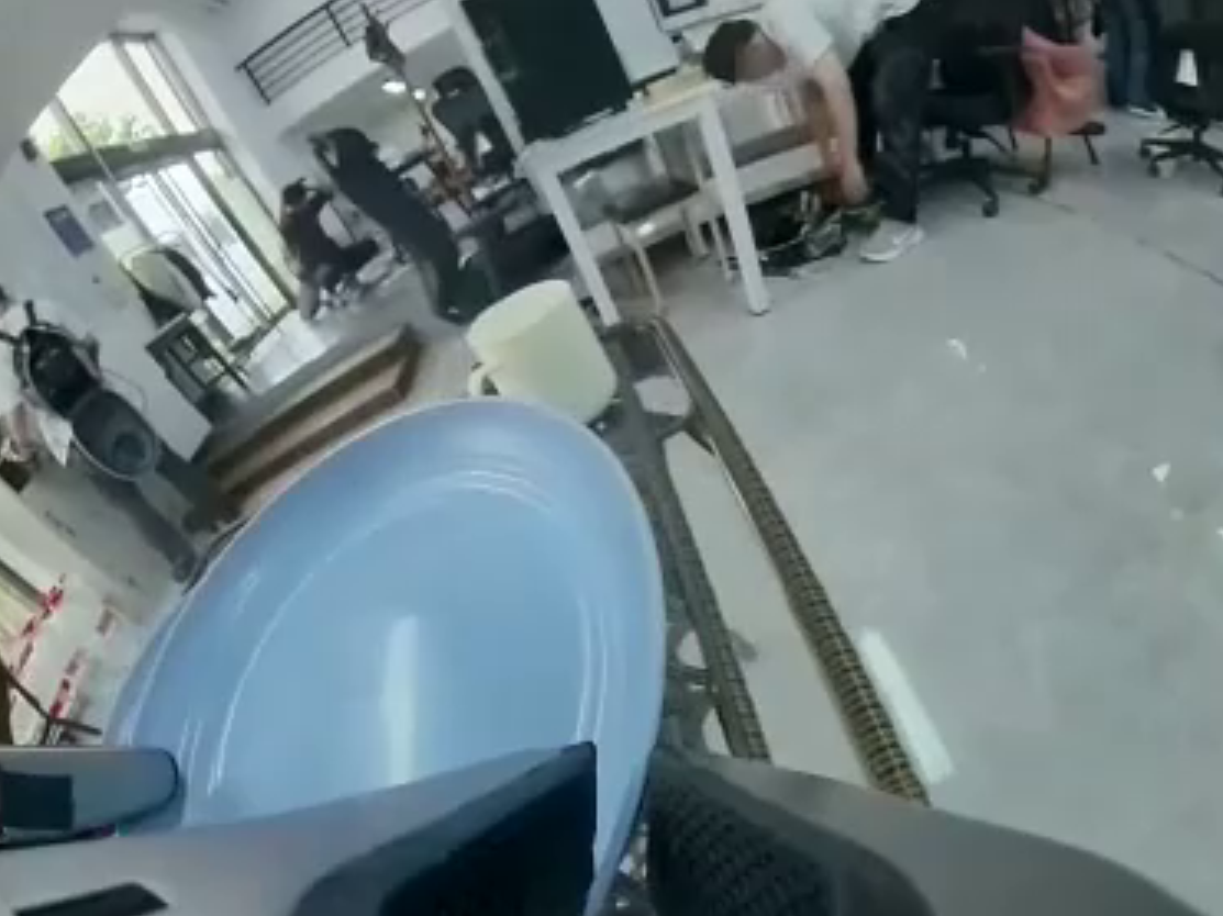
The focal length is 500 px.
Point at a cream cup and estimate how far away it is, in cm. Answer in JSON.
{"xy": [542, 347], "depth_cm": 32.6}
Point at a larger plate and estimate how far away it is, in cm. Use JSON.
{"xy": [400, 637], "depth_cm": 16.7}
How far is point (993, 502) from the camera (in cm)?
91.3
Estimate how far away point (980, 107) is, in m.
1.395
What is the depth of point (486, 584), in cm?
15.9
